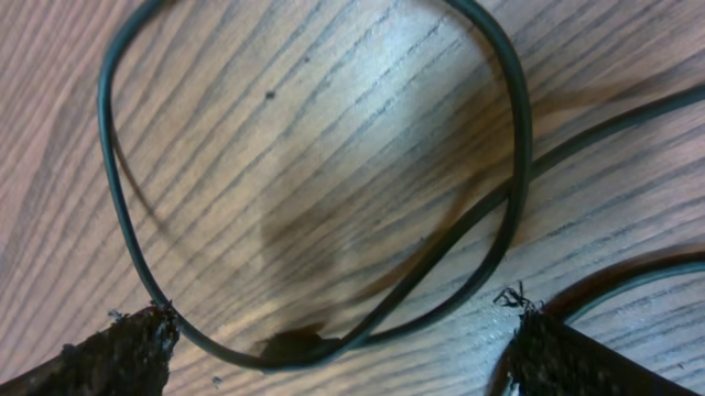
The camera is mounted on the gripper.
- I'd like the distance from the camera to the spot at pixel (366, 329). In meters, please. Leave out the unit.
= 0.14
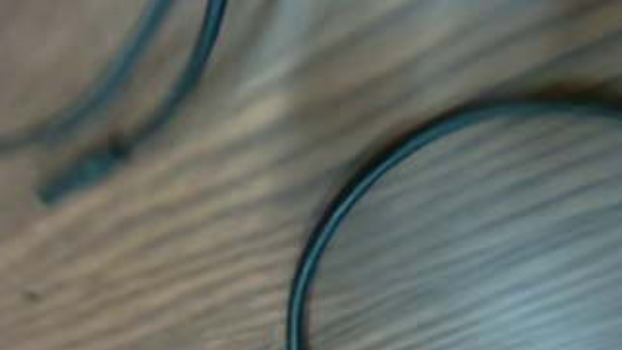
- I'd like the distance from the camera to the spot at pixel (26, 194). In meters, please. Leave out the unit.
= 0.21
